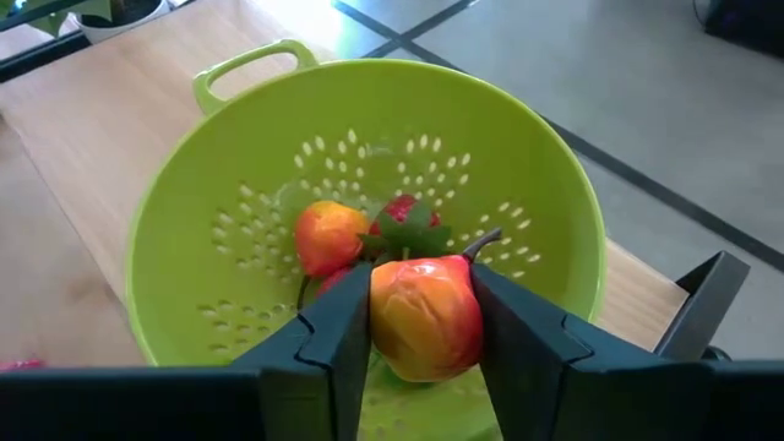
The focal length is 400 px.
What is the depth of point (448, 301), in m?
0.09
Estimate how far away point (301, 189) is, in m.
0.19
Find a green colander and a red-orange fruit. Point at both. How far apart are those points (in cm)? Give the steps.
Green colander: at (551, 196), depth ≈ 14.7 cm
Red-orange fruit: at (423, 315), depth ≈ 8.5 cm
Gap in the image plane ≈ 6.0 cm
Depth gap = 14.7 − 8.5 = 6.2 cm
Total distance = √(gap in the image plane² + depth gap²) = √(6.0² + 6.2²) = 8.6 cm
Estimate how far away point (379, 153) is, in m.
0.19
